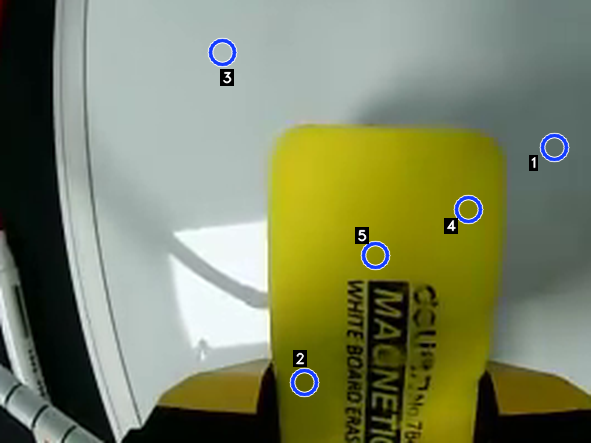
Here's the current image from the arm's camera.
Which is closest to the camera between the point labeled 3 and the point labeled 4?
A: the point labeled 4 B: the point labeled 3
A
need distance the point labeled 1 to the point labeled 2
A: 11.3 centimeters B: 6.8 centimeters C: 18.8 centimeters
A
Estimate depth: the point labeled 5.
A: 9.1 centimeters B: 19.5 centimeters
A
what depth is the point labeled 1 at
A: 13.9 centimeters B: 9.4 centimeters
A
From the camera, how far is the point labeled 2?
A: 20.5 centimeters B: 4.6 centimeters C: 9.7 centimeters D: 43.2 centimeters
C
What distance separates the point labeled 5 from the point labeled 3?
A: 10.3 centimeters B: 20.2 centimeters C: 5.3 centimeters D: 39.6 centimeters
A
